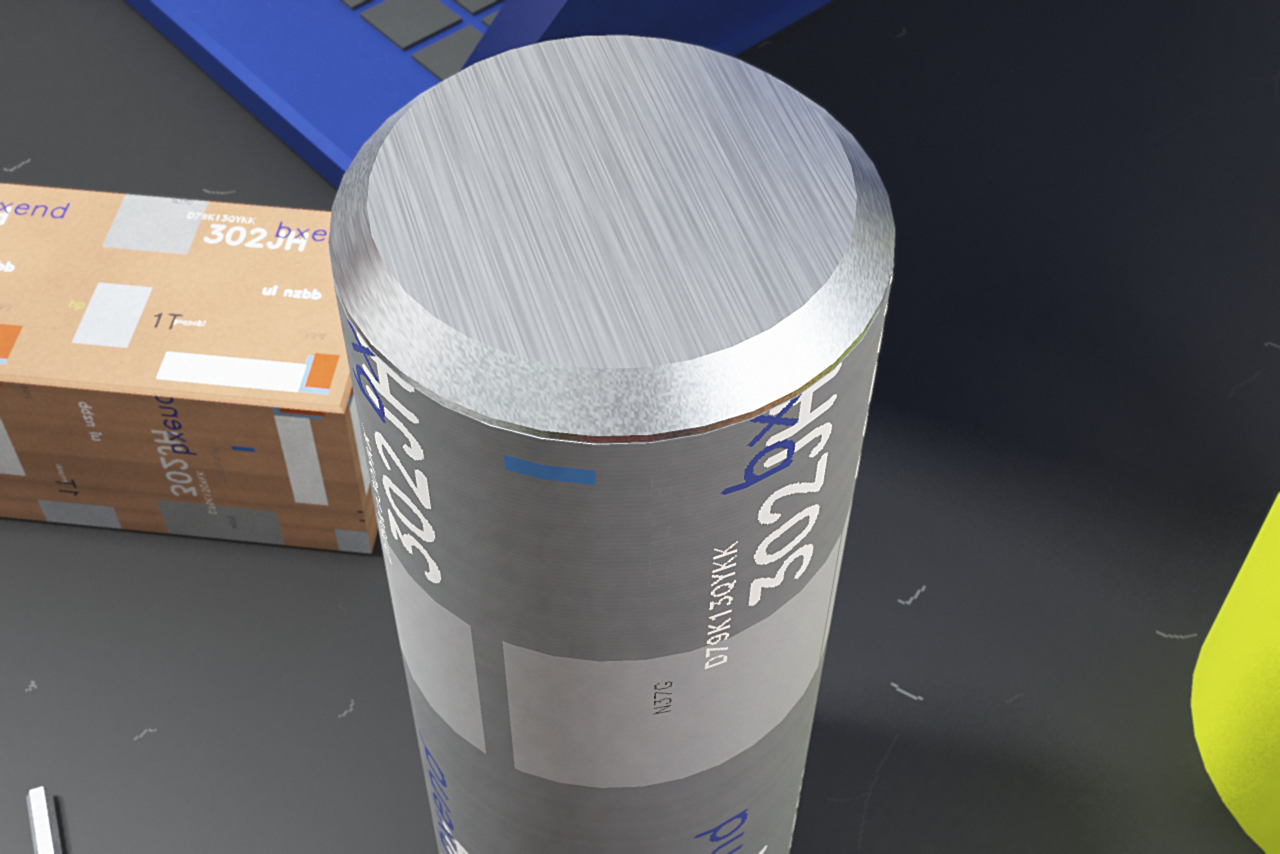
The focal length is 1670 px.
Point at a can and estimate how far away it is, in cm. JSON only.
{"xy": [612, 433], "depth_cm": 14.0}
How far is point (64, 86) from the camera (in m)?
0.371
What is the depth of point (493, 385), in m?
0.141
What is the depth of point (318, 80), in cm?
35.4
